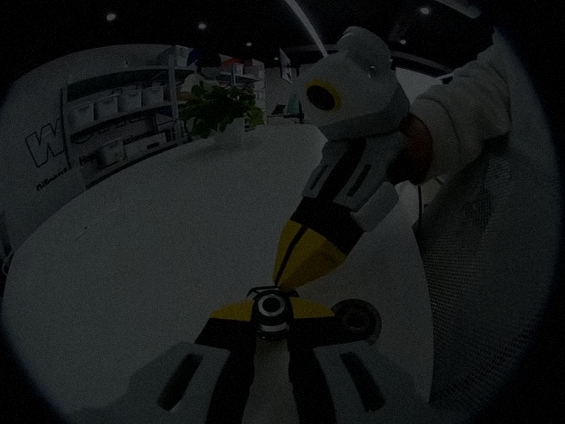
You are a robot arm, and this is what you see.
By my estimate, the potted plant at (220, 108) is 627 millimeters from the camera.
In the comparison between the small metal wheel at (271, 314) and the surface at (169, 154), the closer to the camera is the small metal wheel at (271, 314).
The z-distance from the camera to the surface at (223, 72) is 2615 millimeters.
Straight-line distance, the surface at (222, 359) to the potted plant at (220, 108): 779 millimeters.
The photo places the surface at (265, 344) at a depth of 112 millimeters.
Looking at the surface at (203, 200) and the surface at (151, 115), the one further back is the surface at (151, 115).
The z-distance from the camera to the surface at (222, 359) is 49 millimeters.
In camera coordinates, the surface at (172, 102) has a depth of 1799 millimeters.
